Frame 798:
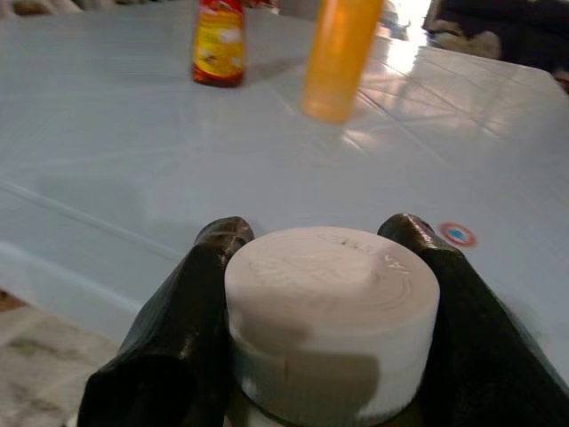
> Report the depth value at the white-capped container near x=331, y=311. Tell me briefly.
Roughly 5.7 cm.
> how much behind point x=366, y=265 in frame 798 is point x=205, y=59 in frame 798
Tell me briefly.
by 28.6 cm
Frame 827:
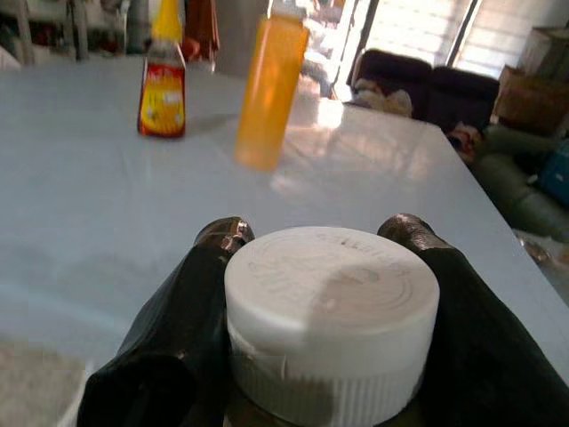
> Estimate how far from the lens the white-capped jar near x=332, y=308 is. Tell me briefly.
The depth is 5.6 cm.
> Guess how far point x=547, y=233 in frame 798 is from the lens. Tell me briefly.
Maybe 24.9 cm.
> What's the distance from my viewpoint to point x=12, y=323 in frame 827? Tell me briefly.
That's 20.0 cm.
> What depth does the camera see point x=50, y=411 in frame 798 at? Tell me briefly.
77.1 cm, roughly.
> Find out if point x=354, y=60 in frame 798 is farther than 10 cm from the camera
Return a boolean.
True
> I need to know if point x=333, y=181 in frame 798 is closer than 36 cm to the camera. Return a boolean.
True
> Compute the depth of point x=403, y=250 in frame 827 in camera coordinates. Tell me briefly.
It's about 7.2 cm away.
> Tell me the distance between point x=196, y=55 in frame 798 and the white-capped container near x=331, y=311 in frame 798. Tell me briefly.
It's about 35.6 cm.
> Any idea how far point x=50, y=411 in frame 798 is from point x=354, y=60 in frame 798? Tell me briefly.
~91.9 cm
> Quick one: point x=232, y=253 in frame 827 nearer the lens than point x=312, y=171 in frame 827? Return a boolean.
True
